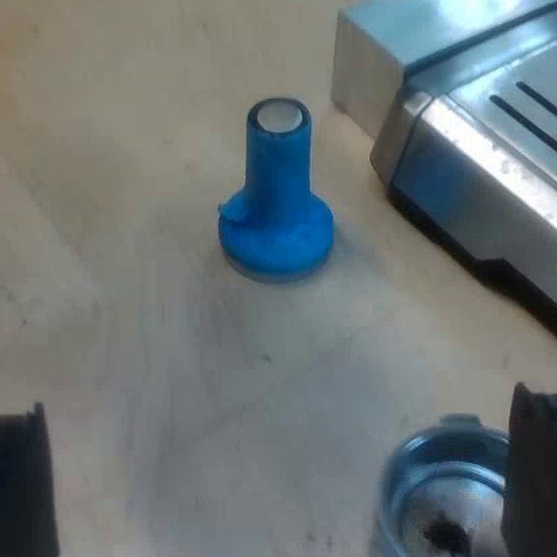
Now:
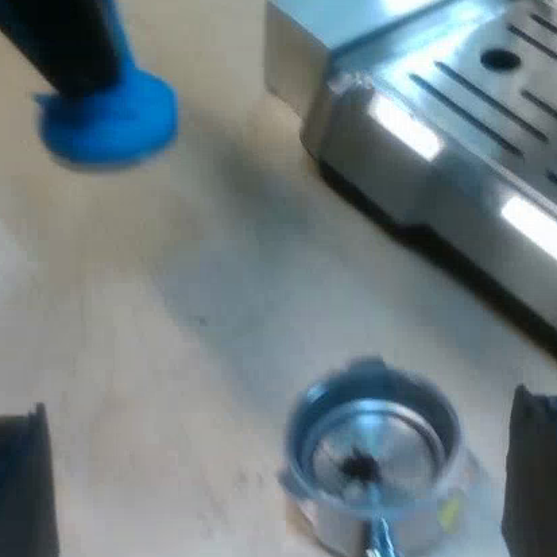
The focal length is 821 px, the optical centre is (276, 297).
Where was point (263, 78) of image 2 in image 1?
[330, 92]
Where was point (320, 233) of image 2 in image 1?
[389, 262]
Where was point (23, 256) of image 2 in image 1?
[84, 279]
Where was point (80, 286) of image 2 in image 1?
[141, 313]
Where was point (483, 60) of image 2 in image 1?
out of view
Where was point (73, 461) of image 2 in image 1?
[135, 503]
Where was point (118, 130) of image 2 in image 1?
moved
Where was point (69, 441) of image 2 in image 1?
[131, 481]
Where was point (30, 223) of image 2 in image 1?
[91, 243]
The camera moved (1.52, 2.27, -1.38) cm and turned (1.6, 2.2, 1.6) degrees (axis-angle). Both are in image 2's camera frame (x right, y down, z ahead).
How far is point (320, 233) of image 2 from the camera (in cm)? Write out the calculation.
In image 1: (389, 262)
Lens distortion: small
Without the rotation = (389, 262) rotated by (-1.6, -2.2, -1.6) degrees = (356, 282)
Parallax in y = 282 − 233 = 49 px
Pixels from centre = 282 − 297 = -15 px
Depth = (focal length × move down − pixels from centre × move ahead) ÷ parallax = (821 × 2.27 − (-15) × (-1.38)) ÷ 49 = (1863.67 − 20.7) ÷ 49 = 1842.97 ÷ 49 = 37.6 cm
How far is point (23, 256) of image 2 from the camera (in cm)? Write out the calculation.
In image 1: (84, 279)
Lens distortion: small
Without the rotation = (84, 279) rotated by (-1.6, -2.2, -1.6) degrees = (50, 308)
Parallax in y = 308 − 256 = 52 px
Pixels from centre = 308 − 297 = 11 px
Depth = (focal length × move down − pixels from centre × move ahead) ÷ parallax = (821 × 2.27 − 11 × (-1.38)) ÷ 52 = (1863.67 − (-15.18)) ÷ 52 = 1878.85 ÷ 52 = 36.1 cm
